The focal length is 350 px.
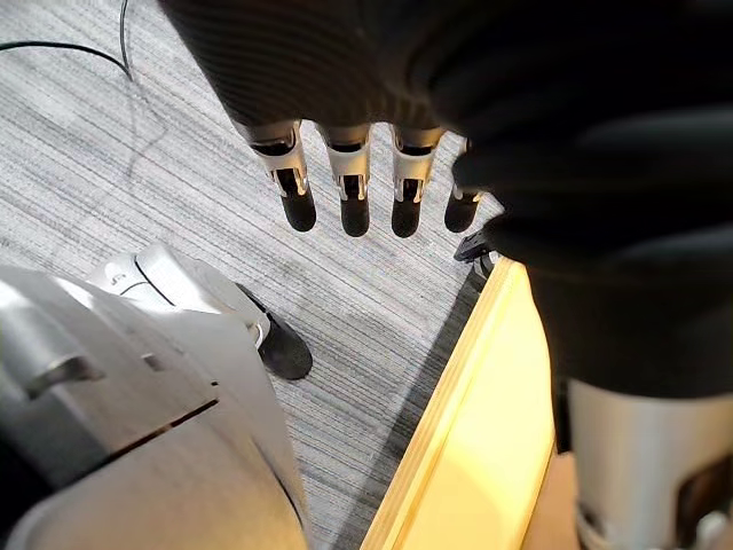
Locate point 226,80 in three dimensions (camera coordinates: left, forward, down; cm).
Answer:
(3.4, 7.7, -4.7)

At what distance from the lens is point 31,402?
63mm

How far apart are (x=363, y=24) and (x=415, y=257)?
1.929 feet

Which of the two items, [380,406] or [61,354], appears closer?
[61,354]

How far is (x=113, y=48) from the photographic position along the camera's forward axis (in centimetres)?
51.0

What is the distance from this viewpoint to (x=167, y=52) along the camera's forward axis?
0.534m

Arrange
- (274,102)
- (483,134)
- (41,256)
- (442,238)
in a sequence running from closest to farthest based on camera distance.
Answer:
(483,134), (274,102), (41,256), (442,238)

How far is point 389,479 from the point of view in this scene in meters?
0.578

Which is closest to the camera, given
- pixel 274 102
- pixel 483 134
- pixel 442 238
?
pixel 483 134

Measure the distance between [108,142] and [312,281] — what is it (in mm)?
360

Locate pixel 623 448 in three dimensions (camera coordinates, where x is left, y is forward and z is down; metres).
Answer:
(-0.045, 0.062, 0.029)

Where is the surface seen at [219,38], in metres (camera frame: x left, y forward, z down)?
(0.030, 0.065, -0.048)

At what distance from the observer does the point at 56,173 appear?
0.480m

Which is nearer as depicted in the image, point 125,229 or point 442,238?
point 125,229

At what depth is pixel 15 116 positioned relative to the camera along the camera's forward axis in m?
0.466

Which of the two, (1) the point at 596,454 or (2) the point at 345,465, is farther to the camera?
(2) the point at 345,465

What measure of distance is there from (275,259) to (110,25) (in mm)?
429

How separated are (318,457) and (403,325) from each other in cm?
25.2

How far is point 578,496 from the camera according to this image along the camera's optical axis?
0.078 meters

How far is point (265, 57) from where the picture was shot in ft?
0.228

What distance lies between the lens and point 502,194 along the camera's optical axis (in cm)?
6.0

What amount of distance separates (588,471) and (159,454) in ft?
0.308

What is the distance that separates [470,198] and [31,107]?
2.164 feet
